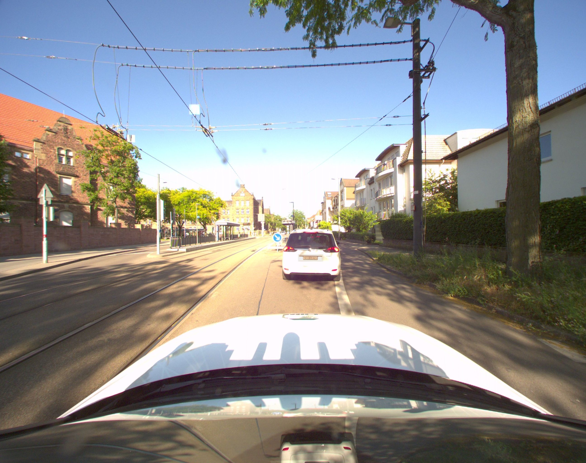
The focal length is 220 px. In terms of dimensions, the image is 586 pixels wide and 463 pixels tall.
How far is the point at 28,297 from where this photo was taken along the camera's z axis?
18.5ft

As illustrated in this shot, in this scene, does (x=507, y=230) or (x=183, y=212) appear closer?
(x=507, y=230)

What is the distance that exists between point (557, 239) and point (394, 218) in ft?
34.5

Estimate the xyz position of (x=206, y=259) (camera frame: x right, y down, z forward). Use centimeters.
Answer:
(-534, 170, 1289)

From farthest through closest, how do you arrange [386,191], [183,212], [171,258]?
[183,212] > [386,191] > [171,258]

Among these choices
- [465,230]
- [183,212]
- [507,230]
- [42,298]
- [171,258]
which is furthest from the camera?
[183,212]

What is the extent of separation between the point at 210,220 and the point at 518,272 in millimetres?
58021

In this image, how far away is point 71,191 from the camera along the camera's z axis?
31.1 metres

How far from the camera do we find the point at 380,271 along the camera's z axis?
8594 mm

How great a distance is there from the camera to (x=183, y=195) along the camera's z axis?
51.8 meters

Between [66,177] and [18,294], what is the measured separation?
1425 inches

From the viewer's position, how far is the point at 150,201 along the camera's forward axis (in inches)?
2158

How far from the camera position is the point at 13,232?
1471cm

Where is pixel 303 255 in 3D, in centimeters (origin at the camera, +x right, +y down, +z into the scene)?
(18, 73, 640)

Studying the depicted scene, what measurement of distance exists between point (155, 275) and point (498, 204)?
22553 mm

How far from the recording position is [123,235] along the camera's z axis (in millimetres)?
26161

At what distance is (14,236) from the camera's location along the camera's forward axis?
48.4 feet

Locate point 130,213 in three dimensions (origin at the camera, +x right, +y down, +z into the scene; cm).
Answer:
(-2896, -292, 3803)

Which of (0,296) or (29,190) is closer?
(0,296)

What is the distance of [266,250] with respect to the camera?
1785 cm

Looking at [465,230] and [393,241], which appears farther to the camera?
[393,241]

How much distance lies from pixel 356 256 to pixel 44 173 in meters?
41.0

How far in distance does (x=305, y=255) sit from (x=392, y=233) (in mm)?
13049
